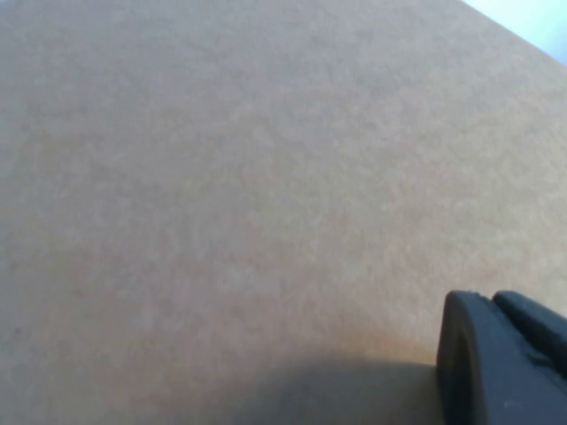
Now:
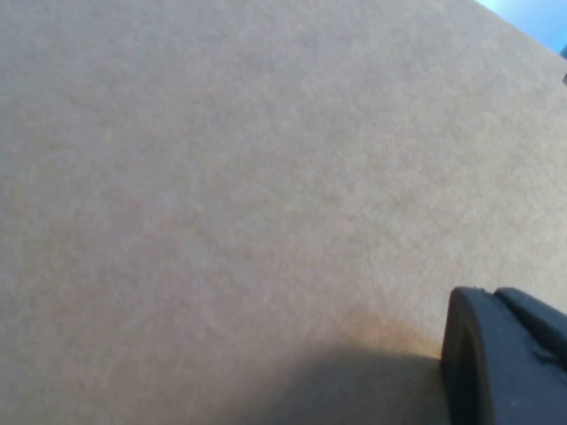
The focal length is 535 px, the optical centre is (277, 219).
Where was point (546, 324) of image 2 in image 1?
on the gripper
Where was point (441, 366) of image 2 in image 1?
on the gripper
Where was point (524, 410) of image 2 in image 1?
on the gripper
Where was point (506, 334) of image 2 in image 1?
on the gripper
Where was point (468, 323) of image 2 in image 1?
on the gripper
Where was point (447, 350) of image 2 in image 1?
on the gripper
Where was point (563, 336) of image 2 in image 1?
on the gripper
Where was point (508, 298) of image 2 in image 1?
on the gripper
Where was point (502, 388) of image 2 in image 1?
on the gripper
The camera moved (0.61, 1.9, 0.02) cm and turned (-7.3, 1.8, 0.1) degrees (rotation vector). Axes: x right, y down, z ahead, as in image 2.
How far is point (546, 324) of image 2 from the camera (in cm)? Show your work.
In image 1: it moves with the camera, so can't triangulate
Depth by eye ≈ 9.4 cm
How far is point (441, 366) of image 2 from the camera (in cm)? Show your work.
In image 1: it moves with the camera, so can't triangulate
Depth by eye ≈ 11.7 cm
